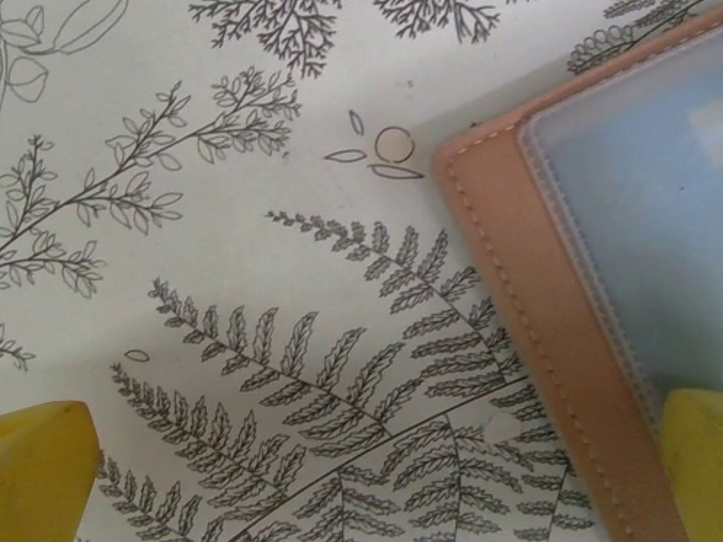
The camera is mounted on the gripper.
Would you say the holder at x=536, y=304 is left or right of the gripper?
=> Right.
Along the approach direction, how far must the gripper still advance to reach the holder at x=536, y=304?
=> 0.016 meters.
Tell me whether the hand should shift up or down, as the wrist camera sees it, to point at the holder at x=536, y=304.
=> Up.
